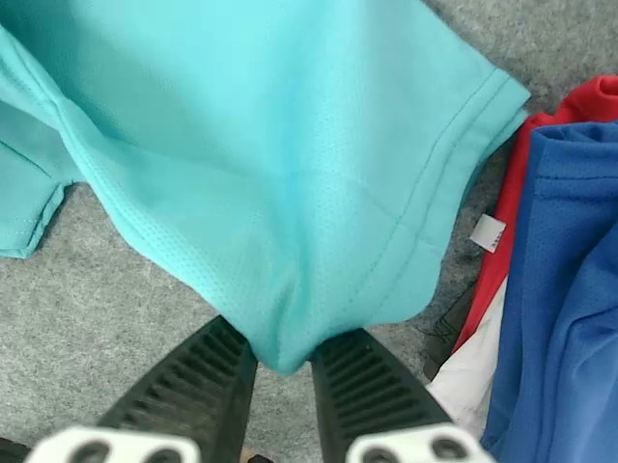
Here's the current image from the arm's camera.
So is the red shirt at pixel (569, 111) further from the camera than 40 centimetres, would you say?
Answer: No
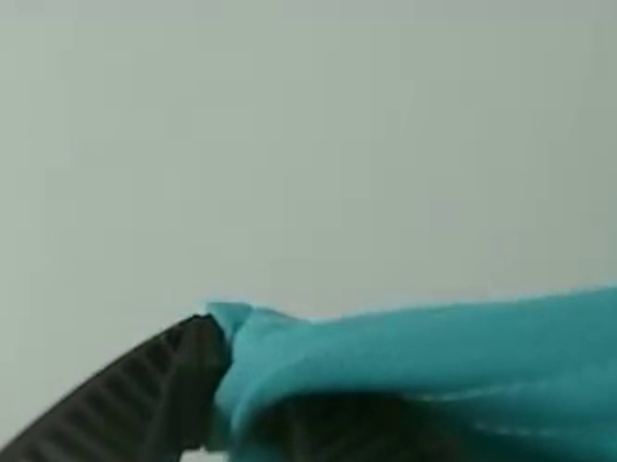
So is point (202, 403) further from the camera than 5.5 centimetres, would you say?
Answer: Yes
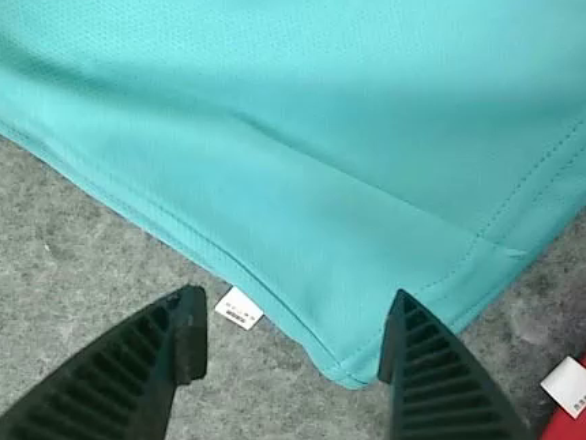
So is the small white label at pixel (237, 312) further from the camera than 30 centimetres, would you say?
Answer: No
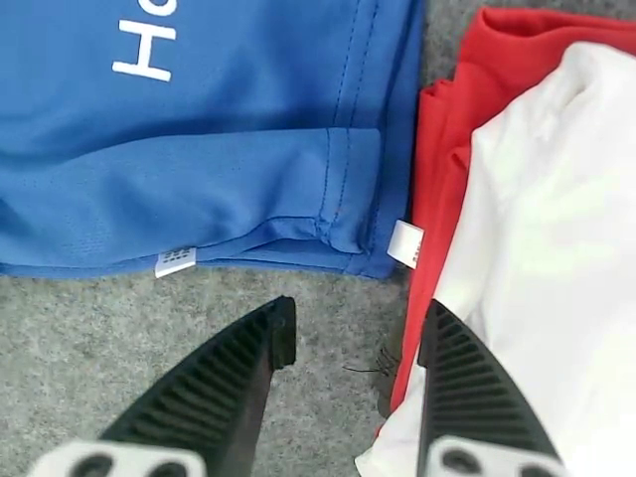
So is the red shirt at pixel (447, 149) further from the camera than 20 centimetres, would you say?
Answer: No
